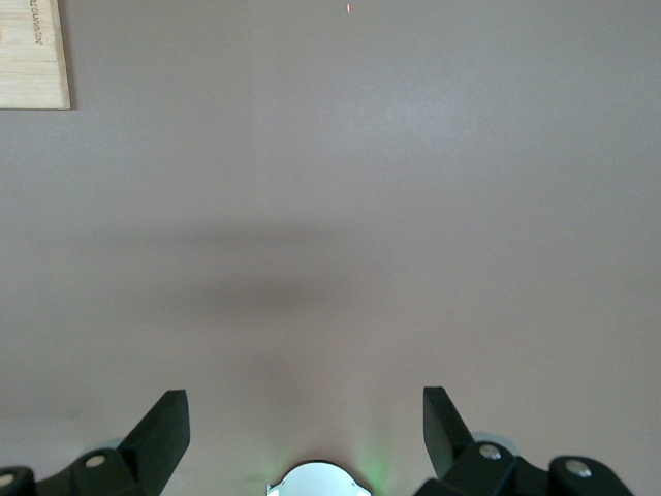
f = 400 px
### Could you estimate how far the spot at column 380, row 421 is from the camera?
69.8 cm

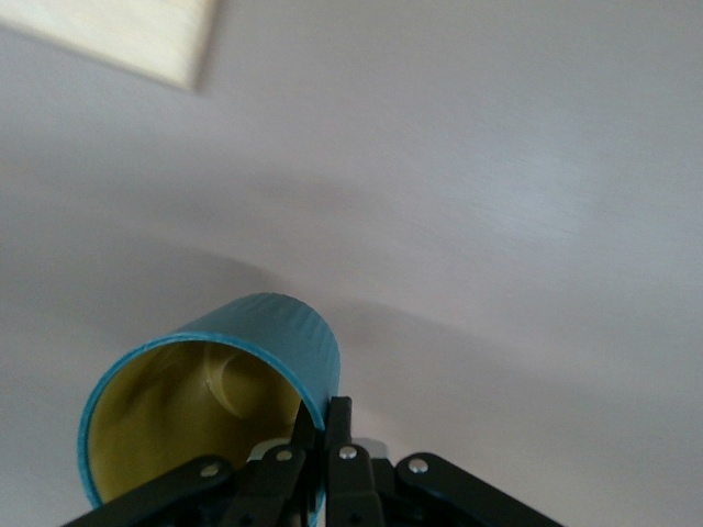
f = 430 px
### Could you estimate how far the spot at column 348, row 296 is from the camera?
29.7 cm

